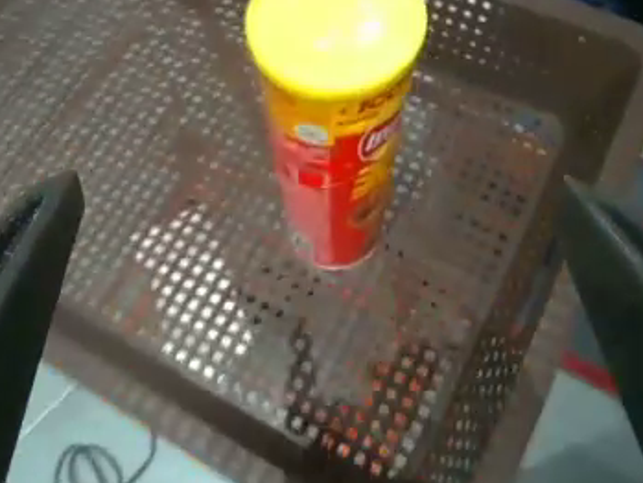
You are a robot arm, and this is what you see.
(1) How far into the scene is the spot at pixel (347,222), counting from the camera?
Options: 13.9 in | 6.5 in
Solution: 13.9 in
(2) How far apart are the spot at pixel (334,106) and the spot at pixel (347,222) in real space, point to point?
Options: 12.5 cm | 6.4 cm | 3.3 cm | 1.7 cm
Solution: 12.5 cm
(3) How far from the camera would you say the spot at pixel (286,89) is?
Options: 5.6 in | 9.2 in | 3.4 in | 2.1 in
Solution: 9.2 in
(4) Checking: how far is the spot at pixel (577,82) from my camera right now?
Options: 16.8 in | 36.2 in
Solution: 16.8 in
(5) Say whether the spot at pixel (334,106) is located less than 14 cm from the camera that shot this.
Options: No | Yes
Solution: No
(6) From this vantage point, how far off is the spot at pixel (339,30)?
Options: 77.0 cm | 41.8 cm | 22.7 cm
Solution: 22.7 cm
